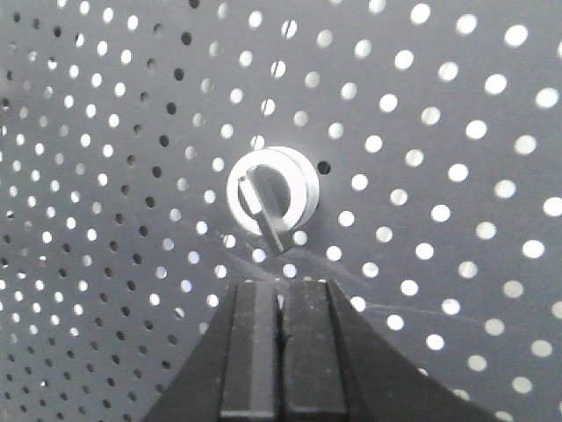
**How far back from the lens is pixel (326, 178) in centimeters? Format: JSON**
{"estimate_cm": 19.5}

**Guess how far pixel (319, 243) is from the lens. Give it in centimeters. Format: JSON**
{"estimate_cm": 20.1}

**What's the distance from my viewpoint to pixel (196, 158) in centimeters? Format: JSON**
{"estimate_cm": 22.1}

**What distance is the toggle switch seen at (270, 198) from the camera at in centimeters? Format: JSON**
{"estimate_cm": 18.5}

